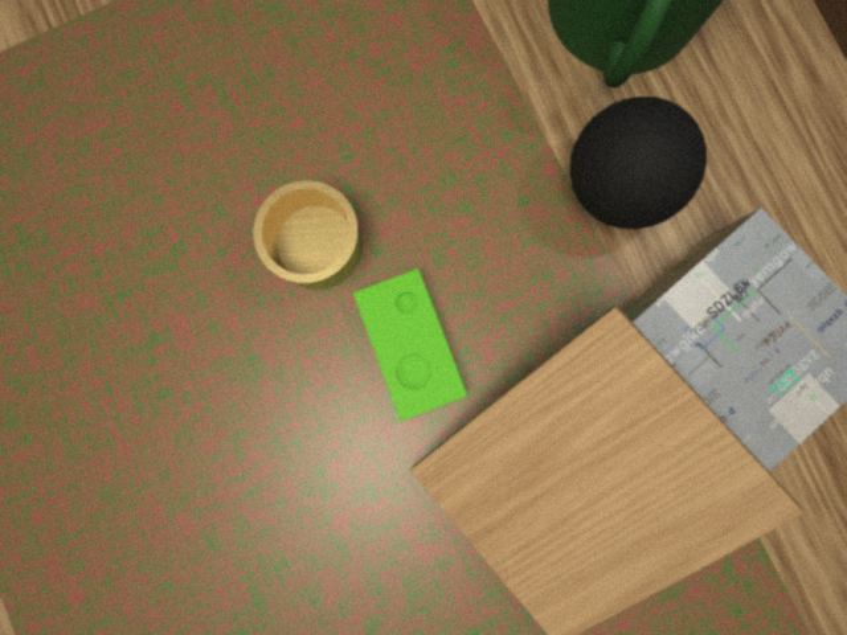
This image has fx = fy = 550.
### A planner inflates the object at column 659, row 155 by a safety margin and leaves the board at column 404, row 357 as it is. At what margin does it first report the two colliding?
9.3 cm.

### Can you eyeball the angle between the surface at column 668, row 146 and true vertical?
81°.

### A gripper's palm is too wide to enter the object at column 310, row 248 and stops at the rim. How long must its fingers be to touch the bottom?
2.6 cm.

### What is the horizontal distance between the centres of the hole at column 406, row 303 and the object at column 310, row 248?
6.3 cm.

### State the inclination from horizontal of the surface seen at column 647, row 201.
53°.

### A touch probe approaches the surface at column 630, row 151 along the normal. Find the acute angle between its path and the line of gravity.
25°.

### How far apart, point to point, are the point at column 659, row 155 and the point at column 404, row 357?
16.1 cm.

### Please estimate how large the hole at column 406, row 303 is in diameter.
1.2 cm.

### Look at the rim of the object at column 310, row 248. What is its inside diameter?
4.6 cm.

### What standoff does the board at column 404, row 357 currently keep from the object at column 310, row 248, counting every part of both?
1.0 cm.

